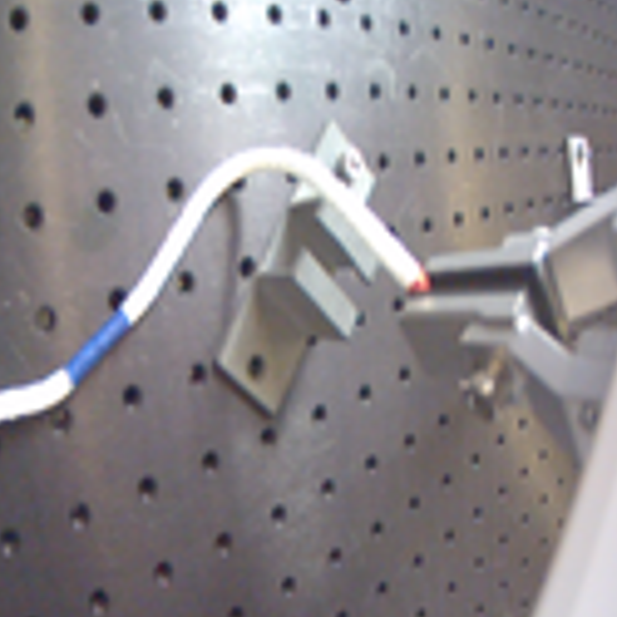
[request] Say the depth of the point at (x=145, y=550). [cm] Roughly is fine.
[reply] Somewhere near 17 centimeters.
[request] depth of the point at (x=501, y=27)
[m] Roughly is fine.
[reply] 0.28 meters.
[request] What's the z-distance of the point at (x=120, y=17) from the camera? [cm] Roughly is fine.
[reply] 16 centimeters from the camera.
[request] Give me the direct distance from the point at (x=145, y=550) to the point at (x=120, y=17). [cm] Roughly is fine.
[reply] It comes to 14 centimeters.
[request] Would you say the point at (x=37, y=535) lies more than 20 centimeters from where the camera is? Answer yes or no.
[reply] No.
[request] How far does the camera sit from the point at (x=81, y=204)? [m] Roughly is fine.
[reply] Approximately 0.15 meters.
